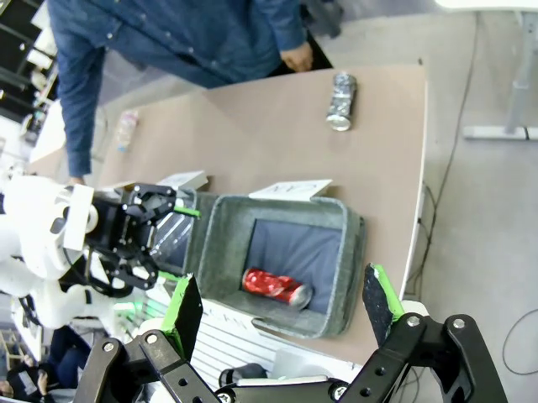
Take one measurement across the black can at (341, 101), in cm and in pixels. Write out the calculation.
Physical size ≈ 4.5 cm
Opposite edges: (331, 100), (353, 103)
Apparent size = sqrt((353 - 331)^2 + (103 - 100)^2) = 22 px
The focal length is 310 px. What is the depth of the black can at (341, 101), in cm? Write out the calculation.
Distance from the camera = focal length * physical size / apparent size = 310 * 4.5 / 22 = 63.4 cm
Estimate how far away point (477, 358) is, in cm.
7.0
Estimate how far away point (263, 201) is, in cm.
60.1
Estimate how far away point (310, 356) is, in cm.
60.4
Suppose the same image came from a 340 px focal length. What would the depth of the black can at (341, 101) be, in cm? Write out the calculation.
Distance from the camera = focal length * physical size / apparent size = 340 * 4.5 / 22 = 69.5 cm
